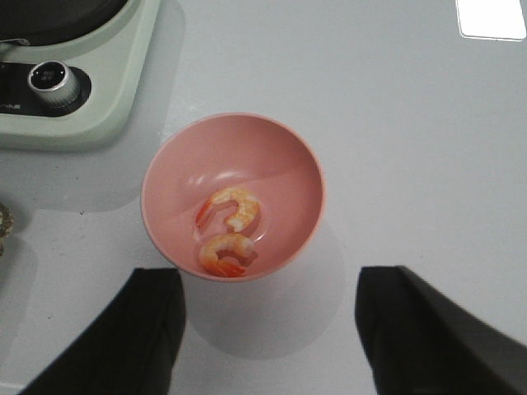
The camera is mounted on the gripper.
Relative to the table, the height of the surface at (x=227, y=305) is 0 millimeters.
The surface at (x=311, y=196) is 47 millimeters above the table.
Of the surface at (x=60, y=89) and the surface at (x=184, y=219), the surface at (x=184, y=219) is lower.
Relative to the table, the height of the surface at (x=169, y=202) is 34 millimeters.
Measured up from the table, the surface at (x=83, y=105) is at 61 millimeters.
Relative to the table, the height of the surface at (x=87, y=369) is 245 millimeters.
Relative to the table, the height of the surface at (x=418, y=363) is 240 millimeters.
